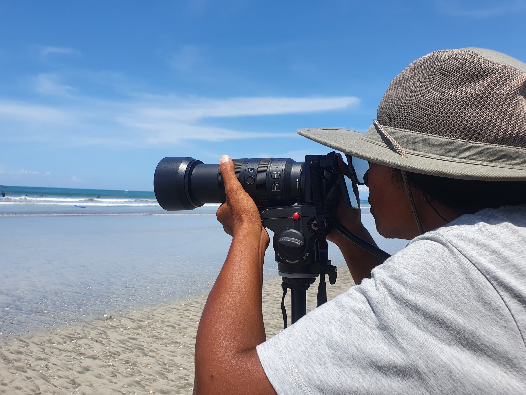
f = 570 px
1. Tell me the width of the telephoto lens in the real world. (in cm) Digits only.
7.9
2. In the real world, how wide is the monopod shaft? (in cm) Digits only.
2.6
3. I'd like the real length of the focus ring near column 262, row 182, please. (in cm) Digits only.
8.5
